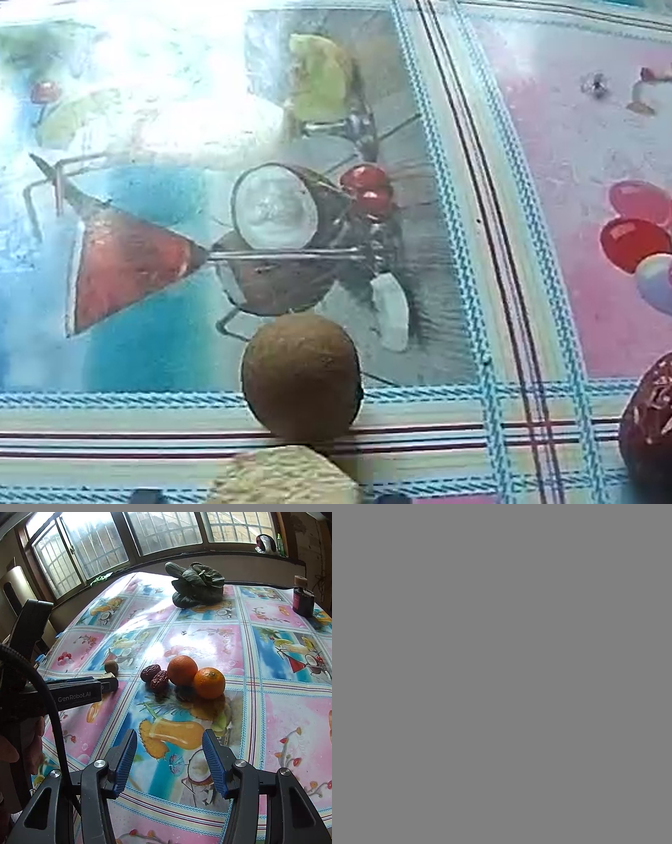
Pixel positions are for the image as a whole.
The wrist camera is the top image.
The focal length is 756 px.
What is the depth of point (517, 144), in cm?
18.1
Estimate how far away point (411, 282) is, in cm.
15.7
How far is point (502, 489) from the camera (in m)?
0.134
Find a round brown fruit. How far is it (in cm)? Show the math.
Position in the image: (301, 376)
Edge pixels: (241, 381), (362, 381)
Apparent span = 362 - 241 = 121 px
Actual span ≈ 2.0 cm
Depth = focal length × actual span / apparent span = 756 × 2.0 / 121 = 12.5 cm
